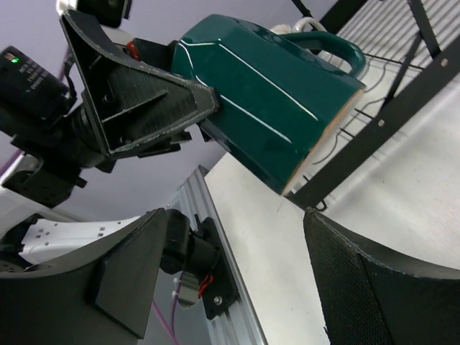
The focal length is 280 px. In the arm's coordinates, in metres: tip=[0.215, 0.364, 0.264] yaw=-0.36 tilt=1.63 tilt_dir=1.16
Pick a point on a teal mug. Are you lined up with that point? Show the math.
Teal mug: pixel (283, 96)
Going straight down, the gripper lands at: (405, 320)
Error right in the picture ~ 0.049 m (measured in the arm's xy plane; from this camera angle, the point appears left of the landing spot)
Error up in the picture ~ 0.040 m
Picture right, in the arm's axes = (cos(yaw), sin(yaw)) = (cos(-0.36), sin(-0.36)) = (0.936, -0.352)
Picture up, in the arm's axes = (-sin(yaw), cos(yaw)) = (0.352, 0.936)
Move = error right * picture right + error up * picture up = 0.049 * (0.936, -0.352) + 0.040 * (0.352, 0.936) = (0.060, 0.020) m
Target = tip + move = (0.215, 0.364) + (0.060, 0.020) = (0.275, 0.384) m
Distance to move = sqrt(0.060**2 + 0.020**2) = 0.063 m
Lined up (within 0.02 m)? 0.063 >= 0.02, so no
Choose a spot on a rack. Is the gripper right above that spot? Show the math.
Rack: pixel (428, 37)
Going straight down, the gripper lands at: (405, 320)
Error right in the picture ~ 0.156 m
Error up in the picture ~ 0.221 m
Picture right, in the arm's axes = (cos(yaw), sin(yaw)) = (cos(-0.36), sin(-0.36)) = (0.936, -0.352)
Picture up, in the arm's axes = (-sin(yaw), cos(yaw)) = (0.352, 0.936)
Move = error right * picture right + error up * picture up = 0.156 * (0.936, -0.352) + 0.221 * (0.352, 0.936) = (0.224, 0.152) m
Target = tip + move = (0.215, 0.364) + (0.224, 0.152) = (0.439, 0.516) m
Distance to move = sqrt(0.224**2 + 0.152**2) = 0.271 m
Lined up (within 0.02 m)? 0.271 >= 0.02, so no
